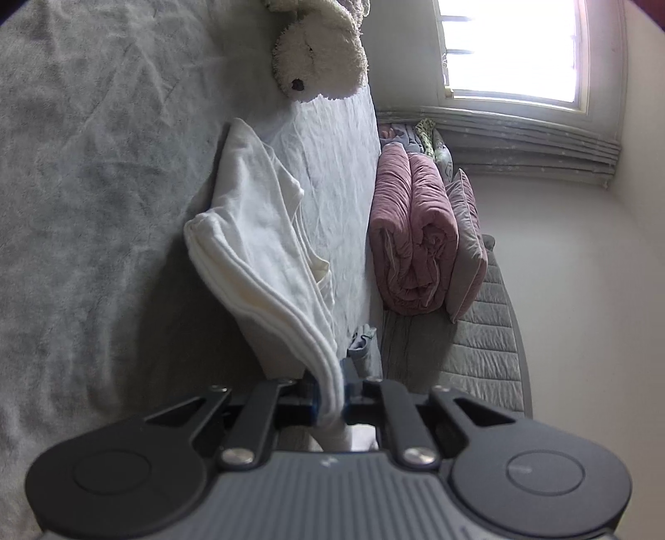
The straight-line distance between the surface at (445,360) and the surface at (349,496) is 1.236 meters.
The surface at (171,246) has a depth from the camera of 0.178 meters.
distance from the surface at (196,435) to the surface at (167,259) is roughly 0.141 meters
Of the surface at (167,259) and the surface at (196,435), the more distant from the viewpoint is the surface at (167,259).
The distance from the camera to the surface at (349,496) comes out to 0.047 meters.
The surface at (393,341) is at a depth of 1.219 meters.
Taking depth into account, the surface at (524,263) and the surface at (171,246) are 1.908 meters apart.
